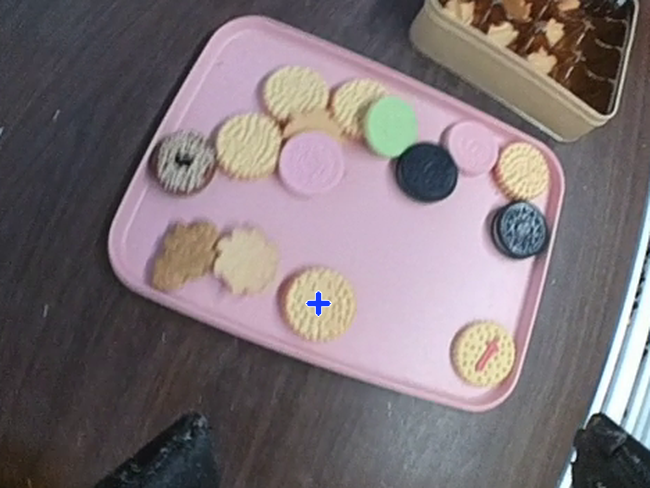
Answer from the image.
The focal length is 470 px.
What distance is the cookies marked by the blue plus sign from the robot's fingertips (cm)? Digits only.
21.4
